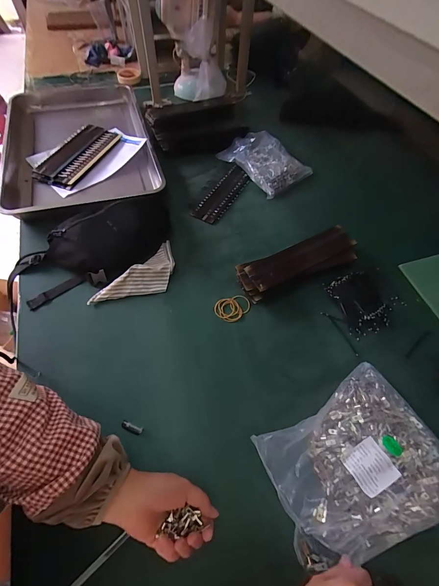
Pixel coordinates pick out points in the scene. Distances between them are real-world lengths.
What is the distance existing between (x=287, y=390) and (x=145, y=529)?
11.61 inches

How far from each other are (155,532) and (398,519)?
33.7 cm

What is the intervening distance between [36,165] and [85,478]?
0.80 metres

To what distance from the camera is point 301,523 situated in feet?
1.24

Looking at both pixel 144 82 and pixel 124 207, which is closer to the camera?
pixel 124 207

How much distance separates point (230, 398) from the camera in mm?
494

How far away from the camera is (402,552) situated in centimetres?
37.3

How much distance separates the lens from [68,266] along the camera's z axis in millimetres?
599

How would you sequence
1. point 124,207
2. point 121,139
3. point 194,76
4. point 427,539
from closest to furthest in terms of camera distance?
point 427,539, point 124,207, point 121,139, point 194,76

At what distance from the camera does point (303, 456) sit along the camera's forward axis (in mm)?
417

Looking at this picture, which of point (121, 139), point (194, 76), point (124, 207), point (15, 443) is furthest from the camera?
point (194, 76)

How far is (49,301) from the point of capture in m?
0.56

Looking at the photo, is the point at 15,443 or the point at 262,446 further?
the point at 262,446

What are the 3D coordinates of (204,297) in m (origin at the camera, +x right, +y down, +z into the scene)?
(-0.033, 0.010, 0.597)

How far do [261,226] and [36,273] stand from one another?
0.54 meters

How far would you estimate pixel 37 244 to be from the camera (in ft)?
2.32

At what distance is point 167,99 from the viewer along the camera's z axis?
1007 mm

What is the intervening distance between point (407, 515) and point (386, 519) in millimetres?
30

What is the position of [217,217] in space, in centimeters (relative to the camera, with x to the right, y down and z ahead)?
(-0.6, -19.6, 72.4)

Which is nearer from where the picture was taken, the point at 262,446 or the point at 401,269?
the point at 262,446

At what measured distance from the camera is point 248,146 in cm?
84.2

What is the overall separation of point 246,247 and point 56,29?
1.37 metres

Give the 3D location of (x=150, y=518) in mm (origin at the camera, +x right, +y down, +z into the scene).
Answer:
(-84, 276, 343)
